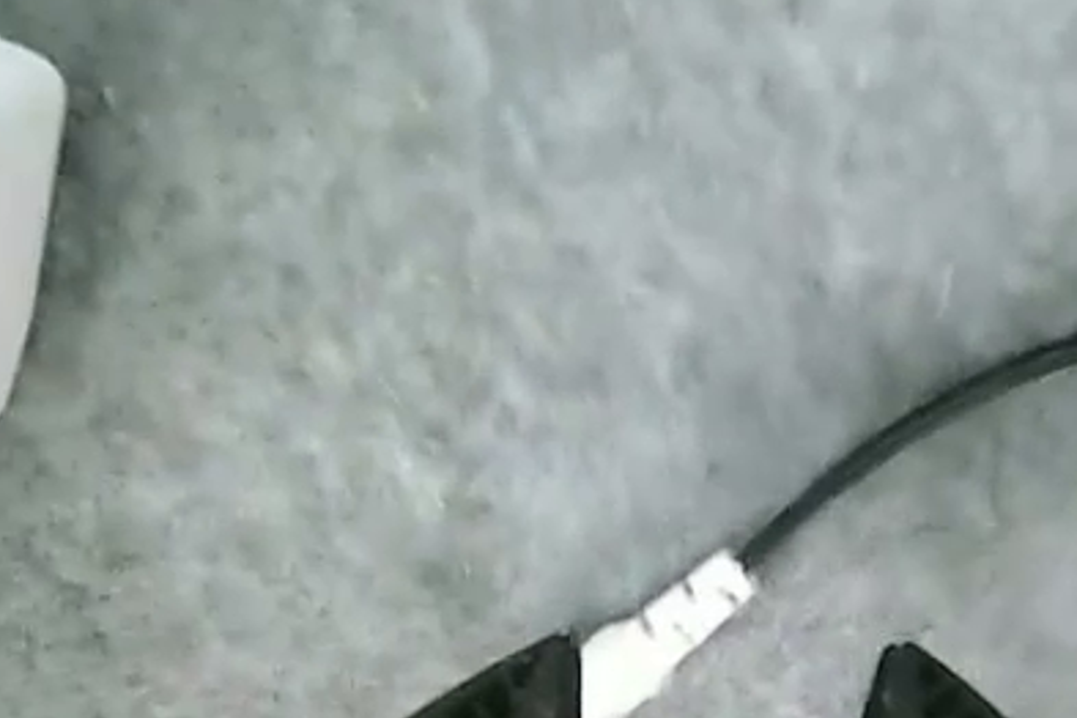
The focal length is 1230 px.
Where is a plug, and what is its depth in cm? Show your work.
Position in the image: (664, 620)
Endpoints: (610, 623), (668, 676)
Apparent size = sqrt((668 - 610)^2 + (676 - 623)^2) = 79 px
Real size: about 1.1 cm
Distance = focal length * real size / apparent size = 1230 * 1.1 / 79 = 17.1 cm
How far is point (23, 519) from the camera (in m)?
0.165
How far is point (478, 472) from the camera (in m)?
0.163
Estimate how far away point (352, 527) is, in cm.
16.7
